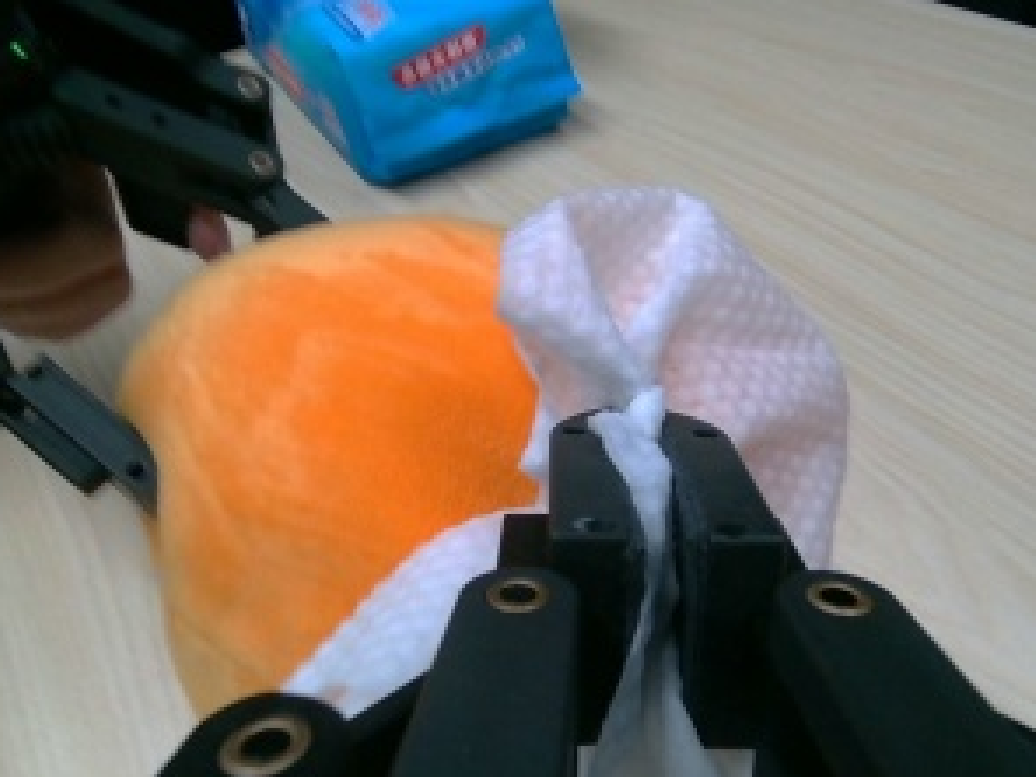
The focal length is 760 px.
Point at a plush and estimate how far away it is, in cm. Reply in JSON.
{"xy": [327, 393], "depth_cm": 11.6}
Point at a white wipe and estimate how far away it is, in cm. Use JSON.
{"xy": [656, 323], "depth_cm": 12.5}
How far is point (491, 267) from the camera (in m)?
0.138
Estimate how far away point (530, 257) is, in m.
0.121
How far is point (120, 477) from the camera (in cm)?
14.3
